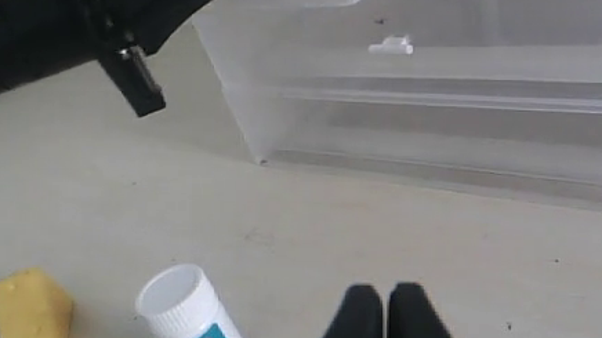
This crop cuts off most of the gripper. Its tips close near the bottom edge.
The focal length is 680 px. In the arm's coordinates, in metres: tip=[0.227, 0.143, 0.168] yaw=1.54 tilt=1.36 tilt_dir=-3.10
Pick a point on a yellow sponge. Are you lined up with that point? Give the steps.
Yellow sponge: pixel (31, 326)
Going straight down, the gripper lands: below the image
Error right in the image ≈ -0.282 m
Error up in the image ≈ 0.218 m
Image right, in the arm's axes = (cos(yaw), sin(yaw)) = (cos(1.54), sin(1.54)) = (0.031, 1.000)
Image up, in the arm's axes = (-sin(yaw), cos(yaw)) = (-1.000, 0.031)
Move = error right × image right + error up × image up = -0.282 × (0.031, 1.000) + 0.218 × (-1.000, 0.031) = (-0.227, -0.275) m
Target = tip + move = (0.227, 0.143) + (-0.227, -0.275) = (0.000, -0.132) m
Length of the move = √((-0.227)² + (-0.275)²) = 0.357 m
Lined up (within 0.02 m)? 0.357 ≥ 0.02, so no
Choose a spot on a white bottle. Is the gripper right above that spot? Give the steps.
White bottle: pixel (195, 334)
Going straight down, the gripper lands: below the image
Error right in the image ≈ -0.140 m
Error up in the image ≈ 0.153 m
Image right, in the arm's axes = (cos(yaw), sin(yaw)) = (cos(1.54), sin(1.54)) = (0.031, 1.000)
Image up, in the arm's axes = (-sin(yaw), cos(yaw)) = (-1.000, 0.031)
Move = error right × image right + error up × image up = -0.140 × (0.031, 1.000) + 0.153 × (-1.000, 0.031) = (-0.157, -0.135) m
Target = tip + move = (0.227, 0.143) + (-0.157, -0.135) = (0.070, 0.008) m
Length of the move = √((-0.157)² + (-0.135)²) = 0.207 m
Lined up (within 0.02 m)? 0.207 ≥ 0.02, so no
